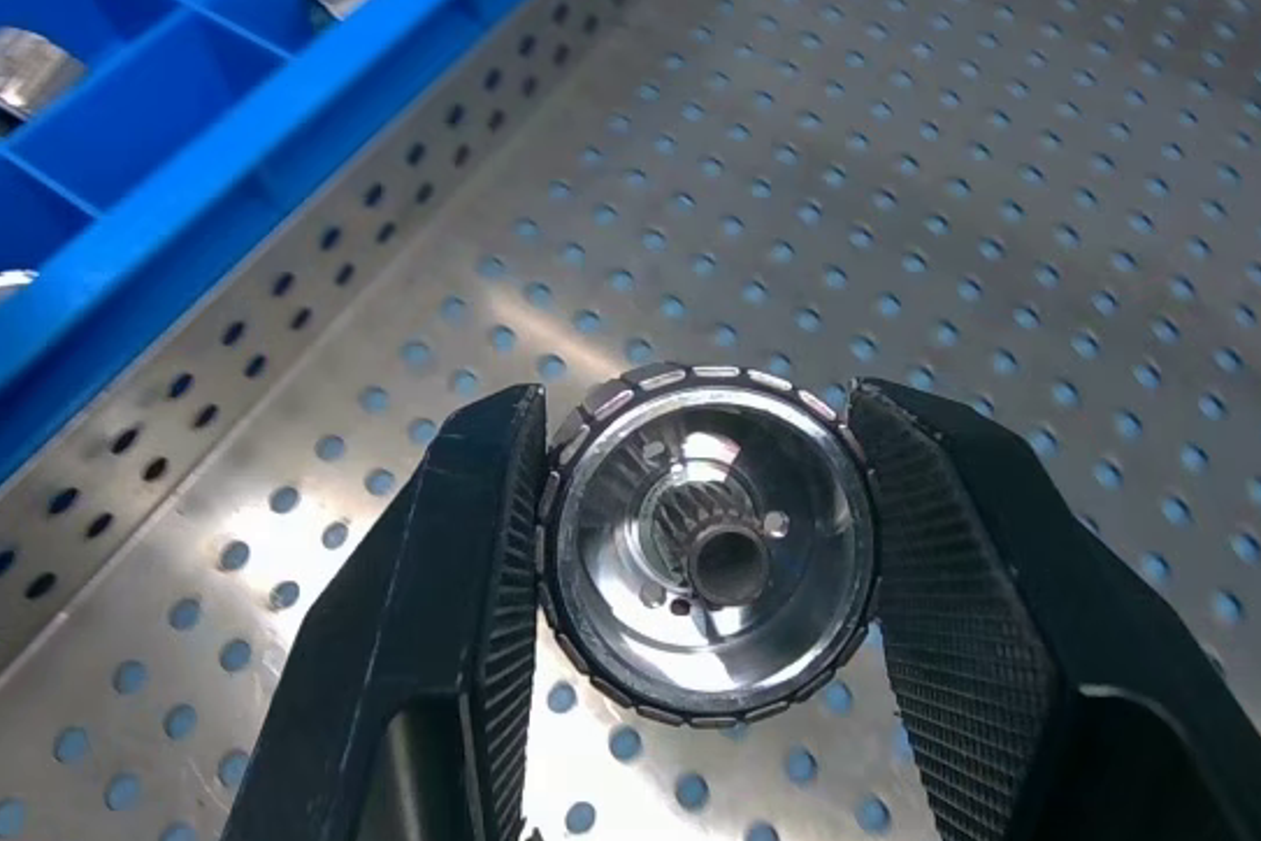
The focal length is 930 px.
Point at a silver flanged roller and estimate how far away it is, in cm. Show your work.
Position in the image: (704, 535)
Edge pixels: (698, 723), (714, 368)
Size in the image = √((714 − 698)² + (723 − 368)²) = 355 px
True size ≈ 3.5 cm
Distance from the camera = focal length × true size ÷ size in the image = 930 × 3.5 ÷ 355 = 9.2 cm
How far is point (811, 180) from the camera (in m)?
0.284
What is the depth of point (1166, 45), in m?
0.318
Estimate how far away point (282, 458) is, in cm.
23.1
